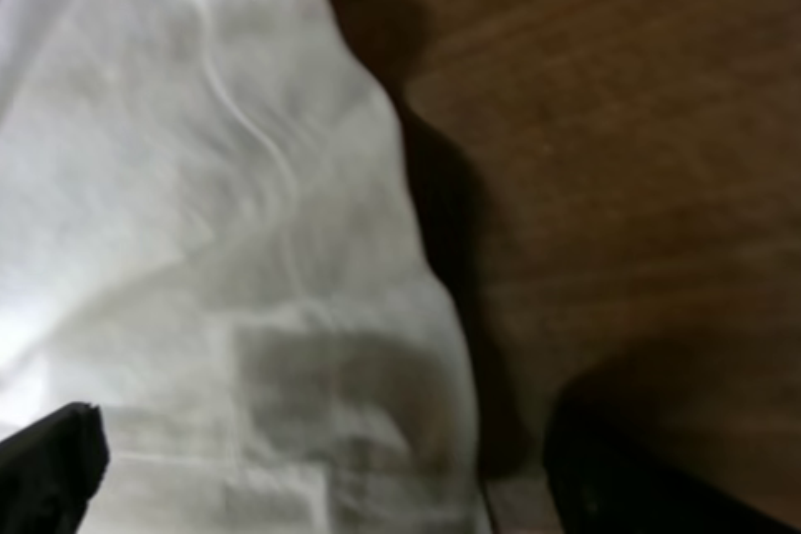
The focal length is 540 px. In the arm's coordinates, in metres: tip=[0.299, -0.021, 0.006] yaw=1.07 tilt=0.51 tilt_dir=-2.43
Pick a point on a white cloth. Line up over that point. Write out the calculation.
White cloth: pixel (145, 257)
Spot straight below the gripper: (359, 392)
Gap right in the picture ≈ -0.059 m
Gap up in the picture ≈ 0.019 m
Picture right, in the arm's axes = (cos(yaw), sin(yaw)) = (cos(1.07), sin(1.07)) = (0.480, 0.877)
Picture up, in the arm's axes = (-sin(yaw), cos(yaw)) = (-0.877, 0.480)
Move = gap right * picture right + gap up * picture up = -0.059 * (0.480, 0.877) + 0.019 * (-0.877, 0.480) = (-0.045, -0.043) m
Goal = tip + move = (0.299, -0.021) + (-0.045, -0.043) = (0.254, -0.064) m
Length of the move = sqrt((-0.045)^2 + (-0.043)^2) = 0.062 m
Lined up before moving (within 0.02 m)? 0.062 >= 0.02, so no
